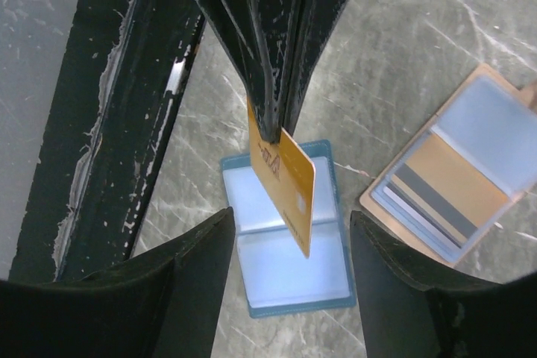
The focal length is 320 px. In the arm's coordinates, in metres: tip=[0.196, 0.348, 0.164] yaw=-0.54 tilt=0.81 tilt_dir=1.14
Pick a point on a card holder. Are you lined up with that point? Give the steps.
Card holder: pixel (295, 283)
Where the gripper would land if lowered vertically: (290, 218)
Gap right in the picture ≈ -0.017 m
Gap up in the picture ≈ -0.091 m
Picture right, in the arm's axes = (cos(yaw), sin(yaw)) = (cos(-0.54), sin(-0.54)) = (0.858, -0.514)
Picture up, in the arm's axes = (-sin(yaw), cos(yaw)) = (0.514, 0.858)
Move = gap right × picture right + gap up × picture up = -0.017 × (0.858, -0.514) + (-0.091) × (0.514, 0.858) = (-0.061, -0.069) m
Target = tip + move = (0.196, 0.348) + (-0.061, -0.069) = (0.135, 0.279) m
Length of the move = √((-0.061)² + (-0.069)²) = 0.092 m
Lined up (within 0.02 m)? 0.092 ≥ 0.02, so no
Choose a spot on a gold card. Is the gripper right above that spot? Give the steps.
Gold card: pixel (282, 165)
Where the gripper would land if lowered vertically: (290, 218)
Gap right in the picture ≈ -0.004 m
Gap up in the picture ≈ 0.023 m
Picture right, in the arm's axes = (cos(yaw), sin(yaw)) = (cos(-0.54), sin(-0.54)) = (0.858, -0.514)
Picture up, in the arm's axes = (-sin(yaw), cos(yaw)) = (0.514, 0.858)
Move = gap right × picture right + gap up × picture up = -0.004 × (0.858, -0.514) + 0.023 × (0.514, 0.858) = (0.008, 0.022) m
Target = tip + move = (0.196, 0.348) + (0.008, 0.022) = (0.204, 0.370) m
Length of the move = √(0.008² + 0.022²) = 0.023 m
Lined up (within 0.02 m)? 0.023 ≥ 0.02, so no
